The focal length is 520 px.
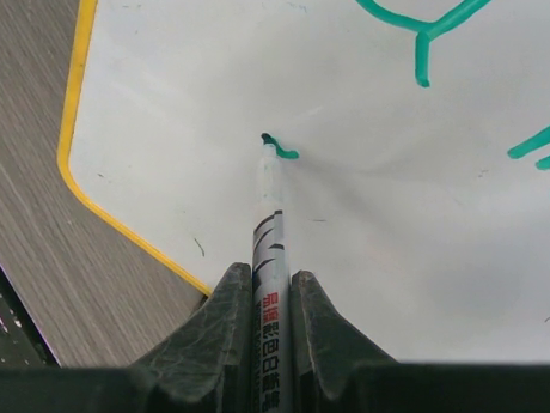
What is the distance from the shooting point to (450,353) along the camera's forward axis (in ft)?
0.688

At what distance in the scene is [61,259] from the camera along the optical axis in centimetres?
29.0

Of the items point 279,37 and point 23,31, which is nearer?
point 279,37

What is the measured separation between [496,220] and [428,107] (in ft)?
0.142

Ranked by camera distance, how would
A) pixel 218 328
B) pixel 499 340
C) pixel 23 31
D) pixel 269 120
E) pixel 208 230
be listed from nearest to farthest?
pixel 218 328
pixel 269 120
pixel 499 340
pixel 208 230
pixel 23 31

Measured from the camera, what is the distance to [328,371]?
0.078 metres

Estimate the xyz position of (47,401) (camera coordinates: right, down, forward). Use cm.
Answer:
(-1.5, 1.3, 3.3)

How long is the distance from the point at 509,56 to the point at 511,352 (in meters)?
0.119

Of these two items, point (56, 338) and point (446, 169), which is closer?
point (446, 169)

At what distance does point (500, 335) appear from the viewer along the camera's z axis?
0.621ft

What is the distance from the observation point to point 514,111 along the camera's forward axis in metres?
0.132

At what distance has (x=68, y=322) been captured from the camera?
293 millimetres

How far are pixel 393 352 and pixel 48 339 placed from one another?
194 mm

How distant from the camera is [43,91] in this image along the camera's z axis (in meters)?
0.284

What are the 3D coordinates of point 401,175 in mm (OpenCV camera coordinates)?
(39, -10, 161)

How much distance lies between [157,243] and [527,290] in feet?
0.534

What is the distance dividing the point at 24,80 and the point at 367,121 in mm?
213

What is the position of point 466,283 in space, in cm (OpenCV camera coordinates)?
(6.7, 2.7, 17.9)

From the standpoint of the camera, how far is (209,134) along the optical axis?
7.36 inches

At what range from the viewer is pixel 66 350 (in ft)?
0.965

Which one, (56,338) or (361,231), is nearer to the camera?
(361,231)

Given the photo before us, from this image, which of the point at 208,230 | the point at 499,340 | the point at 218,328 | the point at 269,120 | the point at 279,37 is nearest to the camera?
the point at 218,328

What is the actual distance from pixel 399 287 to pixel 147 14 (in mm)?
131
